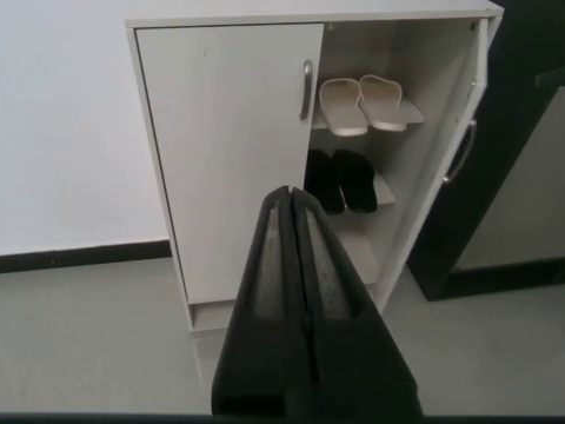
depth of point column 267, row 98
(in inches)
24.8 in
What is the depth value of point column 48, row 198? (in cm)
103.3 cm
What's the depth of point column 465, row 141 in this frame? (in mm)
998 mm
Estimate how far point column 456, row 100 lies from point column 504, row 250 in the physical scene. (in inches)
22.6 in
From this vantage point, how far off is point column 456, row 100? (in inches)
28.4 in
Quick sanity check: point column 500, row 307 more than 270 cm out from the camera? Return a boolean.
false
